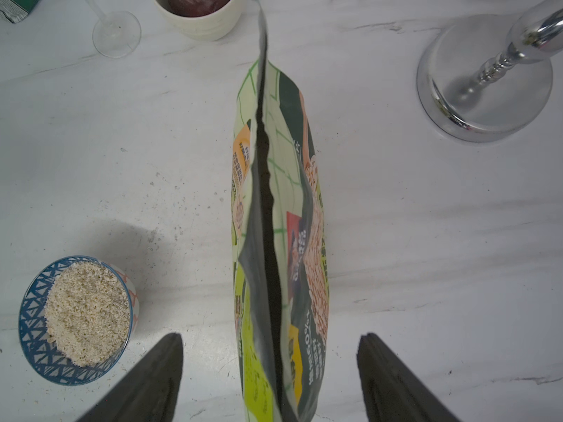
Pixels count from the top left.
### Camera-to-breakfast bowl seen at (34, 340) range? No need to be exact. Write numbers in words.
Nine inches.

### Could you tell me how far apart the breakfast bowl seen at (34, 340) and the chrome stand seen at (484, 80) really are? No need to be exact. Write numbers in words.
Twenty-three inches.

### How far does the camera sit from the chrome stand seen at (484, 80)? No need to be exact. Write numbers in words.
Twelve inches.

### The oats seen at (87, 312) or the surface at (511, 352): which one is nearer the camera?
The oats seen at (87, 312).

